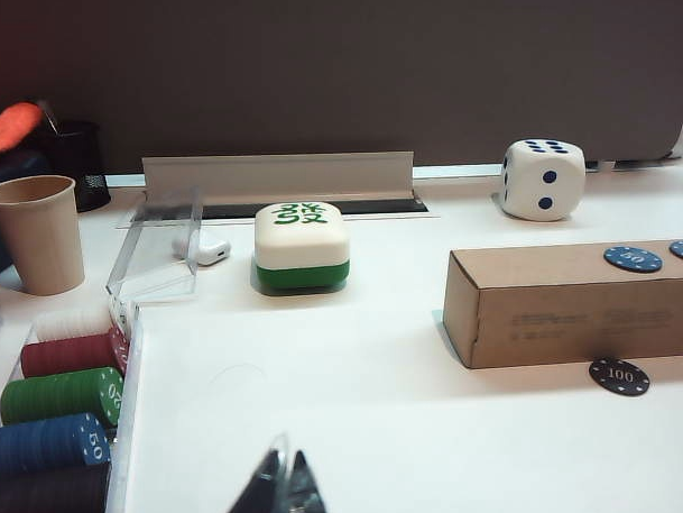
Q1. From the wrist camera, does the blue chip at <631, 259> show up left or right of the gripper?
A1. right

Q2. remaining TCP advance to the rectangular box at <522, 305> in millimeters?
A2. 235

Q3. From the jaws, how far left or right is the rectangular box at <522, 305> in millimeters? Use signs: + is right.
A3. +138

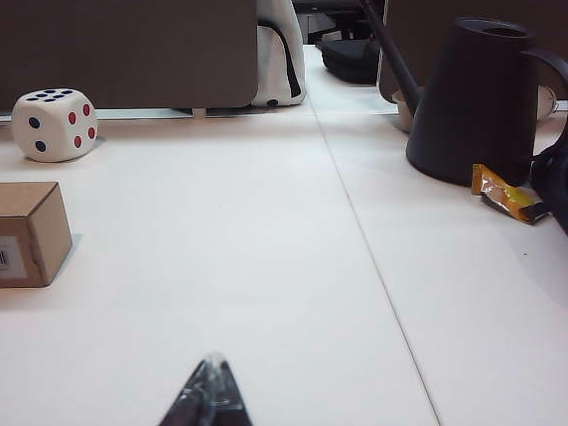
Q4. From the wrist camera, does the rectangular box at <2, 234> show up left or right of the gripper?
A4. left

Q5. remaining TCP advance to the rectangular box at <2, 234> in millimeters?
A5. 216

